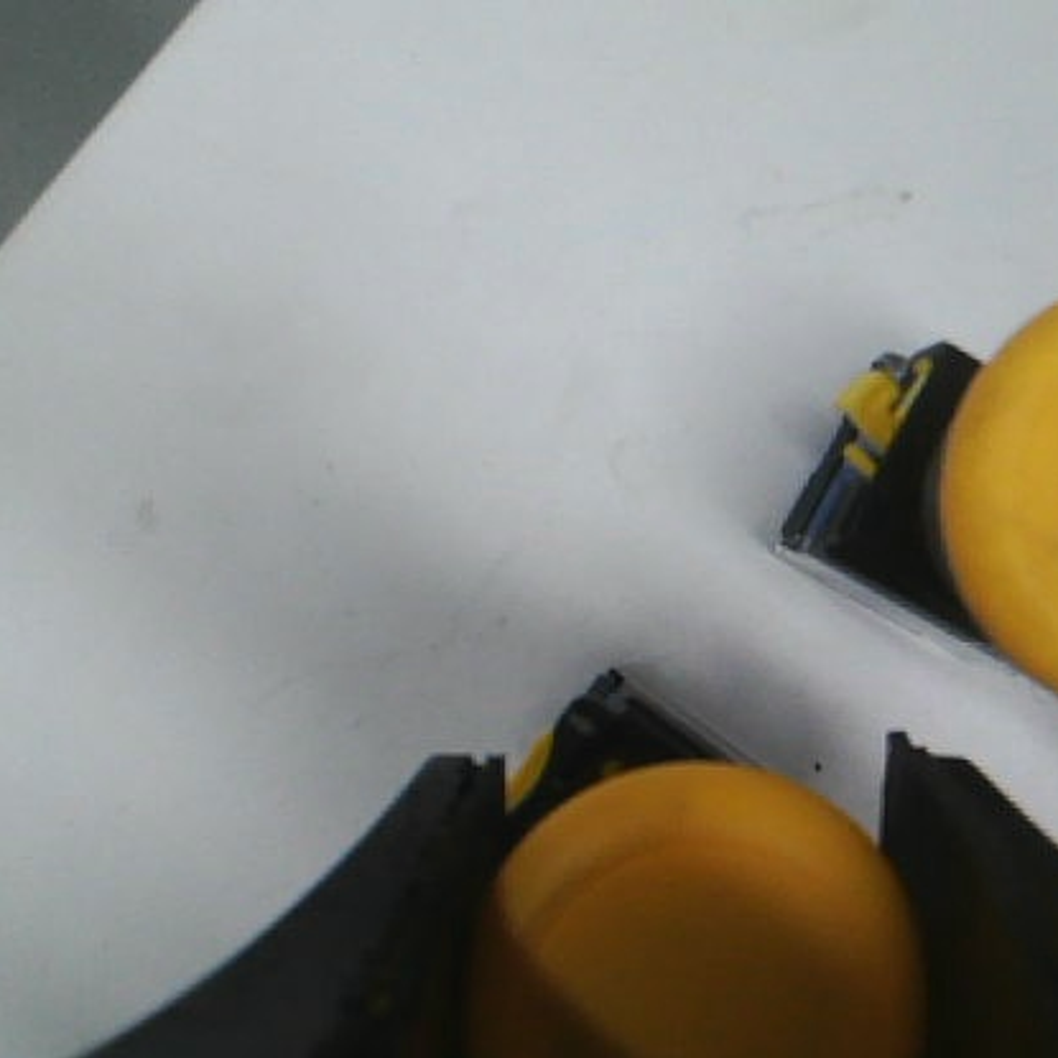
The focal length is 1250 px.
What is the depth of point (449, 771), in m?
0.12
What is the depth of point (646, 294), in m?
0.17
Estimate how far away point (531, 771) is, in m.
0.14
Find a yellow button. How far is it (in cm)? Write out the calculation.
Location: (699, 982)
Edges: (470, 992), (921, 992)
Size in pixels = 921 - 470 = 451 px
Physical size ~ 3.8 cm
Depth = focal length * physical size / size in pixels = 1250 * 3.8 / 451 = 10.5 cm
